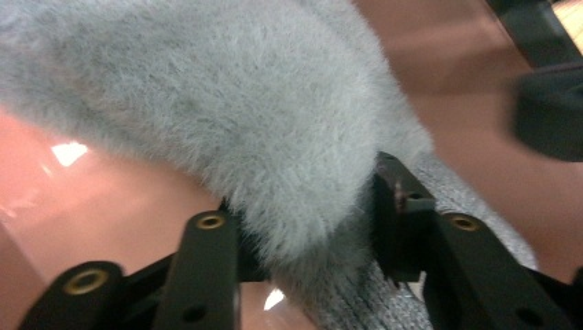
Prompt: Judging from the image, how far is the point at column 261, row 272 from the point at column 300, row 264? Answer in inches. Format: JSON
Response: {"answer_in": 0.4}

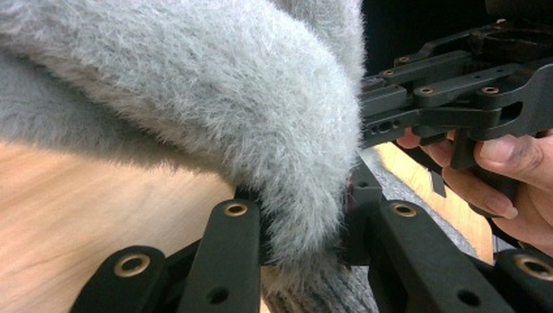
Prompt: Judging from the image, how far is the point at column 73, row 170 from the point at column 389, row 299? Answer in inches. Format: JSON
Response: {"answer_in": 9.4}

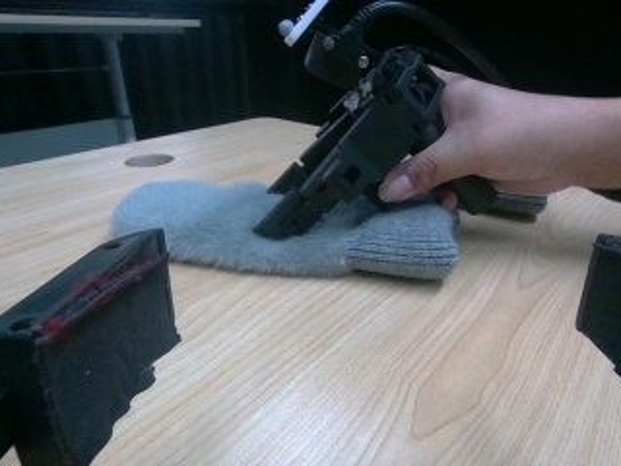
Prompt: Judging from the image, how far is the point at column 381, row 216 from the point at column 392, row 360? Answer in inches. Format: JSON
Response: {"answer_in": 3.8}

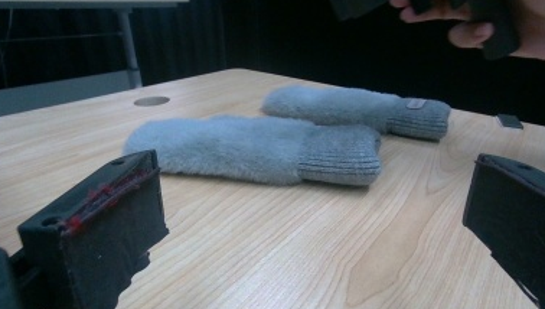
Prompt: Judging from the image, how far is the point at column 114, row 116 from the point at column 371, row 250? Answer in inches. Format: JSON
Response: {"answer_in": 14.2}

